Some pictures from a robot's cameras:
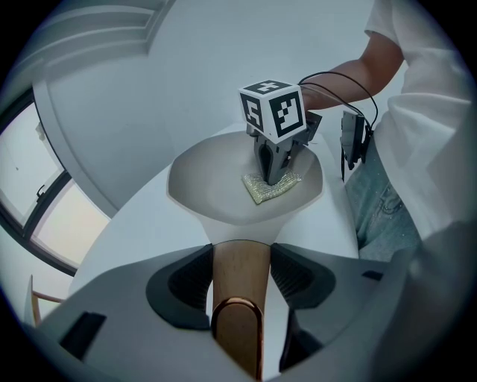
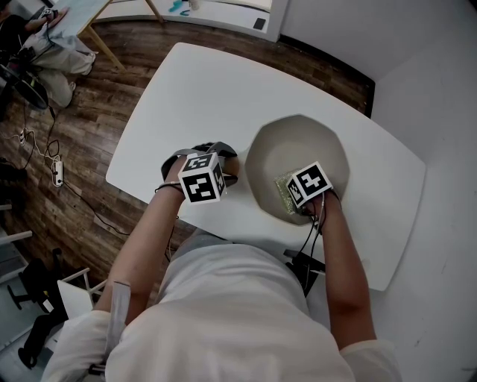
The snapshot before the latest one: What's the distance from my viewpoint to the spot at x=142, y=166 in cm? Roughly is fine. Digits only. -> 95
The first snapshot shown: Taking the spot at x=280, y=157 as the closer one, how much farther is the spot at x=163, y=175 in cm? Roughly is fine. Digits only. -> 16
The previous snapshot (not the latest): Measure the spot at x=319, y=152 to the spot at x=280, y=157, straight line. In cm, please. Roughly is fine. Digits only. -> 35
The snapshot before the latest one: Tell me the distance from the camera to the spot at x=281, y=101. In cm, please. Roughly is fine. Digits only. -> 11
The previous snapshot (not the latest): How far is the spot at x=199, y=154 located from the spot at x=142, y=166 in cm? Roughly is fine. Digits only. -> 113
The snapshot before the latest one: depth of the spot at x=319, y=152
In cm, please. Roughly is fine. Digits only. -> 40
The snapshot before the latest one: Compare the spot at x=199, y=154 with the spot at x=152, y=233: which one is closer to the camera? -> spot at x=152, y=233
